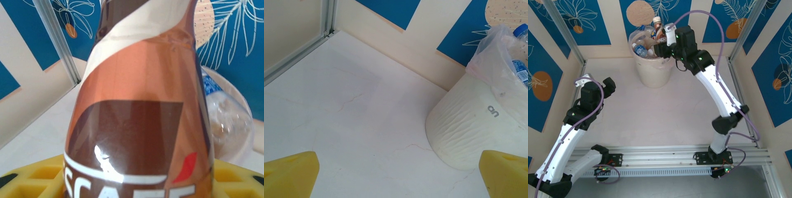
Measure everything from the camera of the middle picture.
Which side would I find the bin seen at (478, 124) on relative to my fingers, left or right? right
